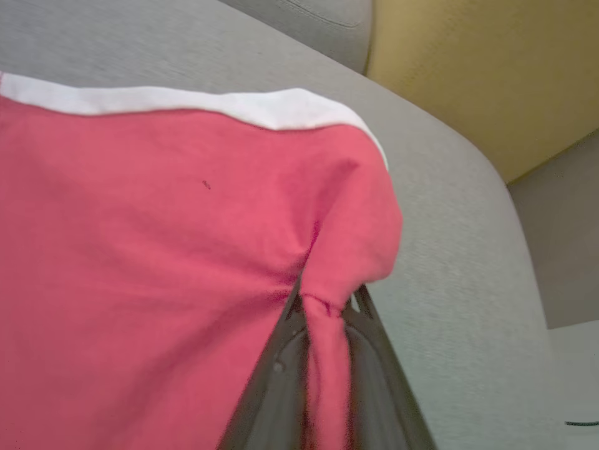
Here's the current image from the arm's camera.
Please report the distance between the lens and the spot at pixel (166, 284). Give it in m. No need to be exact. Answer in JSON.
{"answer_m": 0.13}
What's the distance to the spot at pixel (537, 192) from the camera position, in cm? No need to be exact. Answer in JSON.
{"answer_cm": 47}
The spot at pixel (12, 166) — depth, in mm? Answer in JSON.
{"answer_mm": 147}
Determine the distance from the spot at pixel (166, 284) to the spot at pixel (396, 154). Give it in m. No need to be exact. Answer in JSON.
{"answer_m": 0.22}
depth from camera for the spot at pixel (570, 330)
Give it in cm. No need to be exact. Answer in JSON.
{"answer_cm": 54}
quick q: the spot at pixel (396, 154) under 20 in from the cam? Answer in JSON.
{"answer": true}
